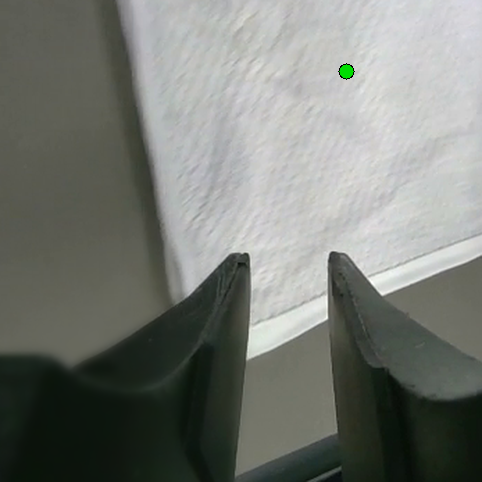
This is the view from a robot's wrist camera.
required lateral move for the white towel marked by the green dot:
right
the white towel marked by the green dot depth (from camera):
0.225 m
